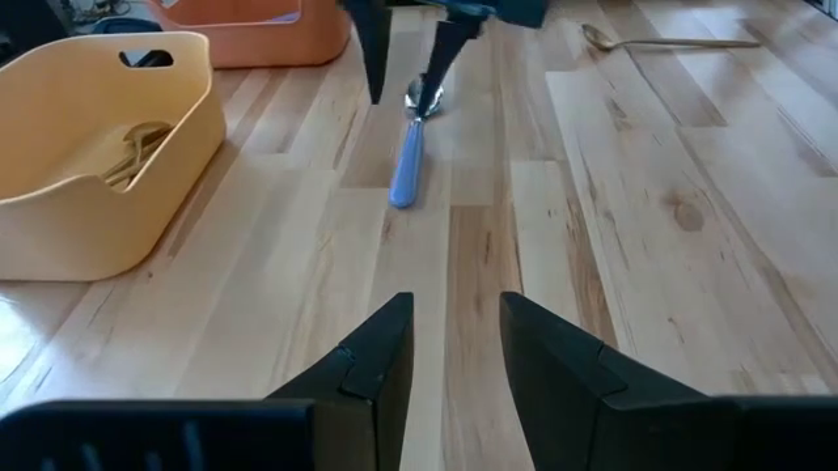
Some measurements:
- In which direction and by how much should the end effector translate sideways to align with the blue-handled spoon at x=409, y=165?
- left: 20 millimeters
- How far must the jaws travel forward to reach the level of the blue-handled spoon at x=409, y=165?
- ~219 millimeters
